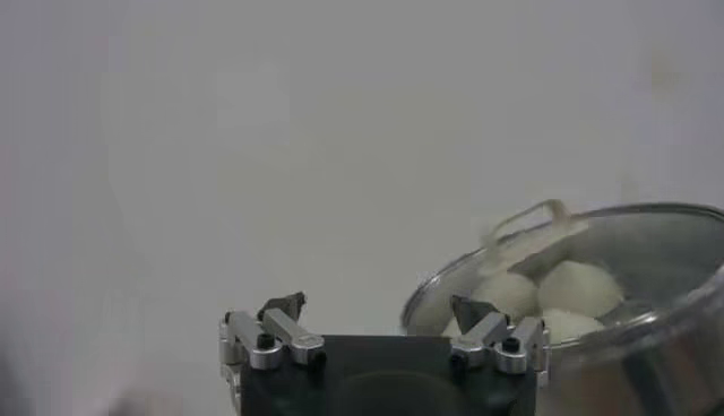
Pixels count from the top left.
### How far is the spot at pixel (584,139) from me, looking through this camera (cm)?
~65.9 centimetres

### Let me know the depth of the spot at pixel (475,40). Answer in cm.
~64.7 centimetres

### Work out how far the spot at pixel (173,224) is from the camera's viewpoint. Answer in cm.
~63.6 centimetres

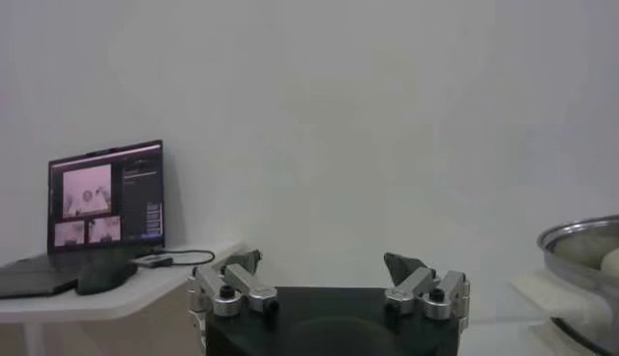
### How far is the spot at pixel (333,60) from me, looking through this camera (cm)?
~67.0 centimetres

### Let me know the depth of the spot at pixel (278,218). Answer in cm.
~68.9 centimetres

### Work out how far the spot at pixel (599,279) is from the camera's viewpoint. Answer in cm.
~25.4 centimetres

